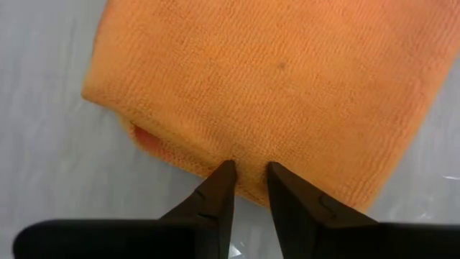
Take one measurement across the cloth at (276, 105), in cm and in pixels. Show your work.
Physical size: about 15.3 cm
Opposite edges: (103, 105), (428, 105)
Size in the image = 428 - 103 = 325 px
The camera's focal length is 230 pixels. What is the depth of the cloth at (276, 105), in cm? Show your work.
Depth = focal length * physical size / size in the image = 230 * 15.3 / 325 = 10.8 cm
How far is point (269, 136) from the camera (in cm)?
10.9
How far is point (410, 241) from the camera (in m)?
0.035
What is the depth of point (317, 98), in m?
0.113
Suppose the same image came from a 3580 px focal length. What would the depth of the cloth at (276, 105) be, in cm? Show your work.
Depth = focal length * physical size / size in the image = 3580 * 15.3 / 325 = 168.5 cm
